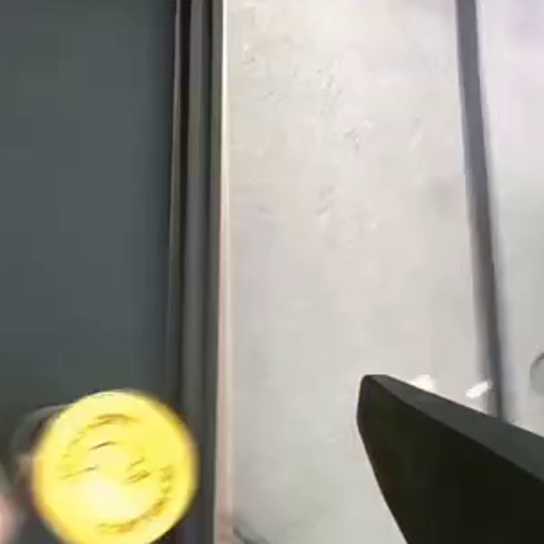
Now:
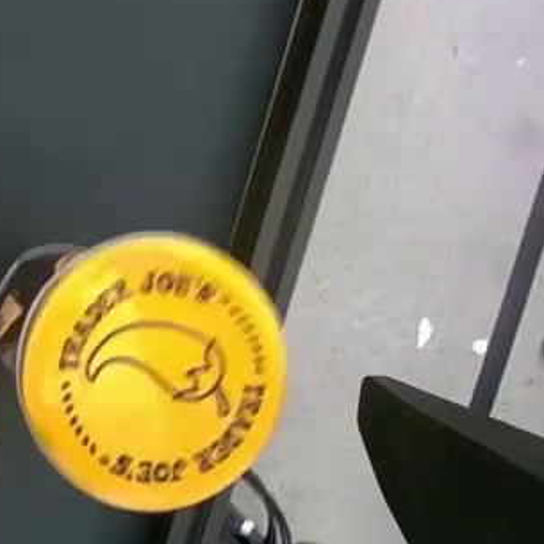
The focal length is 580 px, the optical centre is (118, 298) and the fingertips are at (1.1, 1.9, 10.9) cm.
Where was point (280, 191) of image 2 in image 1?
[191, 325]
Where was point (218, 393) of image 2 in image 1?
[149, 474]
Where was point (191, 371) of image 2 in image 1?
[132, 465]
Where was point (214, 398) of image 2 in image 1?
[148, 478]
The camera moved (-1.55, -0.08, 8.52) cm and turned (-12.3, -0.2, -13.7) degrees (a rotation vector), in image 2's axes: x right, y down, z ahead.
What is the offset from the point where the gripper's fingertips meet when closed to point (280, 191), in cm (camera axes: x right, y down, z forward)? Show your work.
Same point in image 1: (191, 325)
Lens distortion: small
Corrected for the turn = (191, 325) rotated by (12.3, 0.2, 13.7) degrees = (200, 218)
Disparity in x = 200 - 280 = -80 px
Pixels from centre = 200 - 118 = 82 px
Depth = (focal length * move right - pixels from centre * move ahead) / disparity = (580 * (-1.55) - 82 * 8.52) / (-80) = (-899 - 698.64) / (-80) = -1597.64 / (-80) = 20.0 cm
Right of the camera = (x - centre x) * depth / focal length = (280 - 118) * 20.0 / 580 = 5.6 cm
Down from the camera = (y - centre y) * depth / focal length = (191 - 298) * 20.0 / 580 = -3.7 cm
Offset = (right, down, depth) - fingertips = (5.6, -3.7, 20.0) - (1.1, 1.9, 10.9) = (4.5, -5.6, 9.1) cm
Between the fingers? no
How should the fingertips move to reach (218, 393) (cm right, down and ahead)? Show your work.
Same point in image 1: (149, 474)
Lens distortion: small
Corrected for the turn = (149, 474) rotated by (12.3, 0.2, 13.7) degrees = (123, 348)
Disparity in x = 123 - 218 = -95 px
Pixels from centre = 123 - 118 = 5 px
Depth = (focal length * move right - pixels from centre * move ahead) / disparity = (580 * (-1.55) - 5 * 8.52) / (-95) = (-899 - 42.6) / (-95) = -941.6 / (-95) = 9.9 cm
Right of the camera = (x - centre x) * depth / focal length = (218 - 118) * 9.9 / 580 = 1.7 cm
Down from the camera = (y - centre y) * depth / focal length = (393 - 298) * 9.9 / 580 = 1.6 cm
Offset = (right, down, depth) - fingertips = (1.7, 1.6, 9.9) - (1.1, 1.9, 10.9) = (0.6, -0.3, -1.0) cm
Between the fingers? yes
